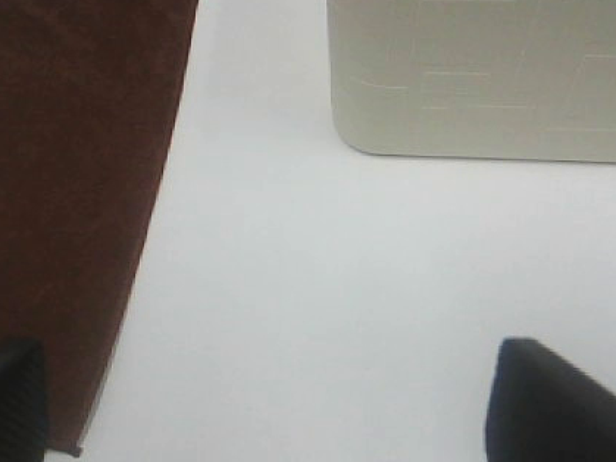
further back: the spot at pixel [125, 155] or the spot at pixel [252, 395]: The spot at pixel [125, 155].
the spot at pixel [66, 350] depth (from camera): 385 mm.
the spot at pixel [36, 395] or the spot at pixel [33, 130] in front: The spot at pixel [36, 395].
viewer distance to the spot at pixel [247, 46]: 535 mm.
the spot at pixel [22, 353] camera distance: 107 mm.
Euclidean the spot at pixel [252, 395]–the spot at pixel [36, 395]: 267 mm.
